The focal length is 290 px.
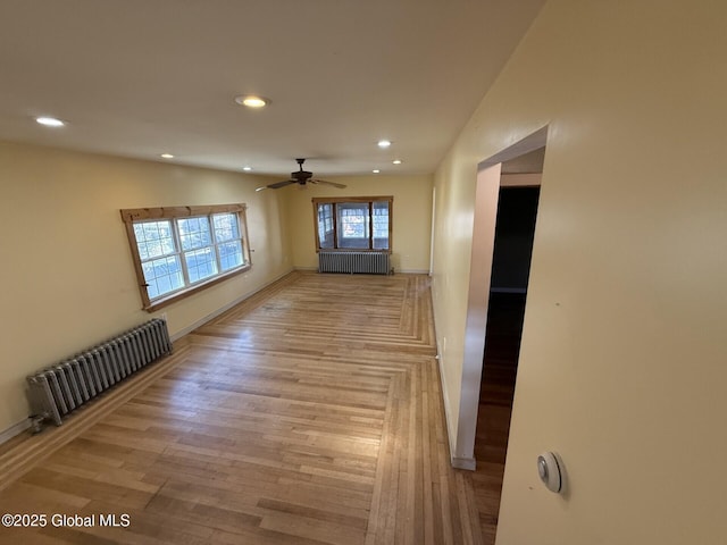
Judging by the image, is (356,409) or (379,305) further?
(379,305)

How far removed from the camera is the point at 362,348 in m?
3.91

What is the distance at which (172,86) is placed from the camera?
1.28m

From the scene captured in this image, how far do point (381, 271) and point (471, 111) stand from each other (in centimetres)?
557

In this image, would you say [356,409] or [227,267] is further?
[227,267]

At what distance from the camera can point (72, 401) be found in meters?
2.72

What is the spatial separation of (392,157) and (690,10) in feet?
11.4

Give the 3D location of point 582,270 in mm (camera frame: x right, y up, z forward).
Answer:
(496, 4, 655)

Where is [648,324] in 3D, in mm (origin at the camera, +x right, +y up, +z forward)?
(458, -83, 465)

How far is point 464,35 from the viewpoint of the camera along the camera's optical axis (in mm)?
945

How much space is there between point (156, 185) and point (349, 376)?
351 cm

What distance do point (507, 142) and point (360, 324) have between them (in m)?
3.77

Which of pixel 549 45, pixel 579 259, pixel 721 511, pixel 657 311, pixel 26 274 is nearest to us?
pixel 721 511

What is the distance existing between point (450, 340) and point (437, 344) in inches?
47.4

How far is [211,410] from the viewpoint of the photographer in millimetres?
2811

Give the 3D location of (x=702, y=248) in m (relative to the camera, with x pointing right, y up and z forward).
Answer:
(0.43, 0.03, 0.37)

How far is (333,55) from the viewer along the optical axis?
105 cm

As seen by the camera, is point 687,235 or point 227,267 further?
point 227,267

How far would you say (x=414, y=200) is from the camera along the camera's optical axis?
688 cm

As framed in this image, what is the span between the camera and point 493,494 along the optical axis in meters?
1.99

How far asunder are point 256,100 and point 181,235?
3610 mm

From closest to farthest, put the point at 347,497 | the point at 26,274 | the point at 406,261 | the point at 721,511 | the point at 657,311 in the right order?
the point at 721,511 < the point at 657,311 < the point at 347,497 < the point at 26,274 < the point at 406,261

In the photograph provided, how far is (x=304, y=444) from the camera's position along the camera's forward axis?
2400mm
